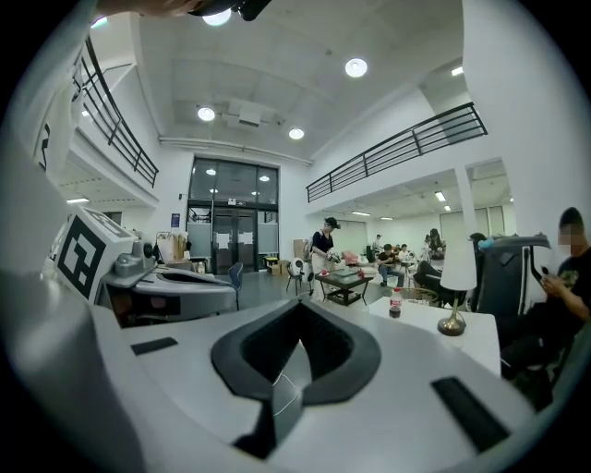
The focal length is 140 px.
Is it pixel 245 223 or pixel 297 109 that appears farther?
pixel 245 223

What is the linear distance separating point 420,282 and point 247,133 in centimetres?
665.4

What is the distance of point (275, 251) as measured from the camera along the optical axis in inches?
230.83

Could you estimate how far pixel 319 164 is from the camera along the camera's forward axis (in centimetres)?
577.6

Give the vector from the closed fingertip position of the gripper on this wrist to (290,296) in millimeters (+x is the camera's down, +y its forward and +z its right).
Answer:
(1373, 2832, -180)

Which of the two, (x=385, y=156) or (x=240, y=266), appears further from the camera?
(x=385, y=156)

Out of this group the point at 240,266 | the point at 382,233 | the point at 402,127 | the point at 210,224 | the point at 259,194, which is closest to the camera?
the point at 240,266

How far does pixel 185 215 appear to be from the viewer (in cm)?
403.0

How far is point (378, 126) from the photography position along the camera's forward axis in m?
3.158

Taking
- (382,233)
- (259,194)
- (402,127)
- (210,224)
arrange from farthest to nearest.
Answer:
(382,233)
(259,194)
(210,224)
(402,127)

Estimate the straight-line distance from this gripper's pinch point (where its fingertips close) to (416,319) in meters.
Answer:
0.819

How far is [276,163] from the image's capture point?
18.872 ft

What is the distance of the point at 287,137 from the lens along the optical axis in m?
5.101

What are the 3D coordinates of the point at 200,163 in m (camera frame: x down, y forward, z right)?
(-2.829, 4.555, -3.967)

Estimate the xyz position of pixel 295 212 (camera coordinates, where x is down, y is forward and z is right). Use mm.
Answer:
(-924, 6061, -164)

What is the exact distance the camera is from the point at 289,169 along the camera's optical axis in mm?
6047

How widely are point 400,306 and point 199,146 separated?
6.485 metres

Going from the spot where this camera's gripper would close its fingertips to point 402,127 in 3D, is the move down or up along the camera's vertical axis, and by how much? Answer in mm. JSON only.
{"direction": "up", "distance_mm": 2800}

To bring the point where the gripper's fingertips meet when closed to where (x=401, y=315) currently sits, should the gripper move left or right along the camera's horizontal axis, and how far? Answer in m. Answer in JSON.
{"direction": "right", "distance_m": 0.559}

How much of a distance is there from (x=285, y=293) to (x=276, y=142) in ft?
19.027

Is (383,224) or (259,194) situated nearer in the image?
(259,194)

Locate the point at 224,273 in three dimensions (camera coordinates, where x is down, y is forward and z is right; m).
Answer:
(1.593, 4.851, -2.858)

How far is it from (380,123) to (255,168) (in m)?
5.051

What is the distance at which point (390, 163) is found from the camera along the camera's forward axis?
2939 millimetres

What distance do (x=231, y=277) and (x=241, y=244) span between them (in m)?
3.226

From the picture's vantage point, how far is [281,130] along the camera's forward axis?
15.376 feet

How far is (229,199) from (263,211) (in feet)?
4.853
